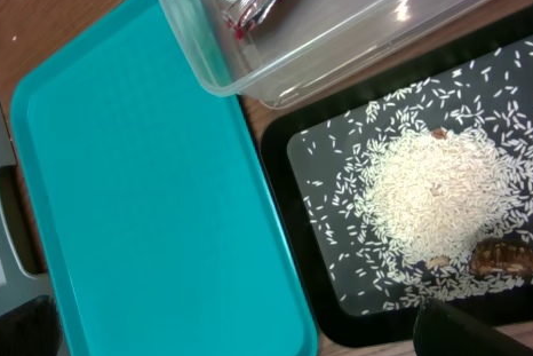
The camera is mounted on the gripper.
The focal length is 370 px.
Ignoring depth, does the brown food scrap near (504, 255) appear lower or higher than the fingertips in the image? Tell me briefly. The brown food scrap near (504, 255) is higher in the image.
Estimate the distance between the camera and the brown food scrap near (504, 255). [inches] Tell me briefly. Roughly 10.0 inches.
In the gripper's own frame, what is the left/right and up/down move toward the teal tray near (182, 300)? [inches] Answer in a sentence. Move 2.2 inches left and 8.0 inches down.
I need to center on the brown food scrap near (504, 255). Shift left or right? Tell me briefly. Right, no doubt.
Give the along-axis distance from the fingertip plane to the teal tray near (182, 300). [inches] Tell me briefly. Estimated 8.9 inches.
